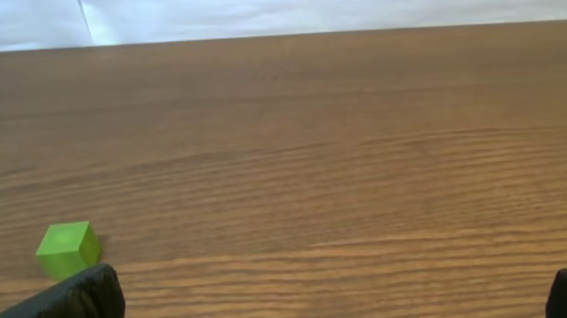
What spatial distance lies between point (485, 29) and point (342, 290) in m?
0.476

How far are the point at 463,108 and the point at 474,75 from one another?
7.7 cm

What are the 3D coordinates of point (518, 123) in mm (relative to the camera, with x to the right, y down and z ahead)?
(234, -36, 410)

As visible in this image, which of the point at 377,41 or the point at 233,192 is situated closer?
the point at 233,192

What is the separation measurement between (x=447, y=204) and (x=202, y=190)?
0.652 ft

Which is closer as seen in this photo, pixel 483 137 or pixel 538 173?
pixel 538 173

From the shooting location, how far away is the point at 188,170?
15.43 inches

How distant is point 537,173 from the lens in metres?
0.351

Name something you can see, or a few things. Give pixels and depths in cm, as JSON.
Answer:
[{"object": "green cube", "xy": [69, 249], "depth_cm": 30.4}, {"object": "worktop", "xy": [414, 180], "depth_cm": 35.7}]

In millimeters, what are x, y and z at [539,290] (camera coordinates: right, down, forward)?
(166, 86, 265)

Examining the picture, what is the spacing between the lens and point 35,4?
58.2 centimetres

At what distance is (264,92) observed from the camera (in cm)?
48.8

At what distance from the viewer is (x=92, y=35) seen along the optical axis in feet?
1.998

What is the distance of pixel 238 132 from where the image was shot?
432 millimetres

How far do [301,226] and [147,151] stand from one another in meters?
0.177

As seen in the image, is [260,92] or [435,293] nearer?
[435,293]

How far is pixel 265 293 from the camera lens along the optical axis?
0.934ft

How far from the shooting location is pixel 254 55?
0.562 m
